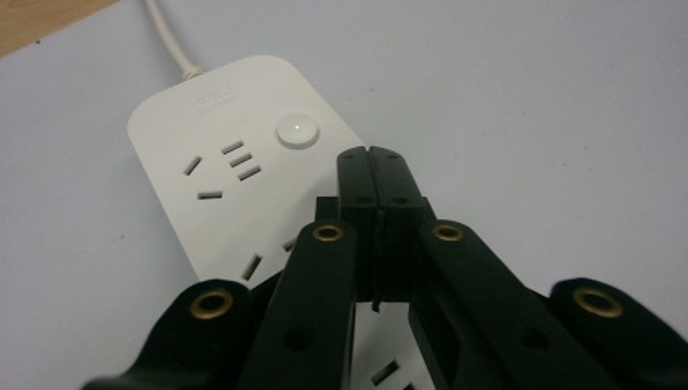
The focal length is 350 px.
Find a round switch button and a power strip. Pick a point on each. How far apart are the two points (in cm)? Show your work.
Round switch button: at (297, 130), depth ≈ 12.5 cm
Power strip: at (210, 171), depth ≈ 11.7 cm
Offset across the image ≈ 3.2 cm
Depth offset = 12.5 - 11.7 = 0.8 cm
Straight-line distance = sqrt(offset across the image^2 + depth offset^2) = sqrt(3.2^2 + 0.8^2) = 3.3 cm
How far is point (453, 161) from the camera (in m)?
0.161
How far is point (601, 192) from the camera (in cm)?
15.4
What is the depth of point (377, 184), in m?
0.094
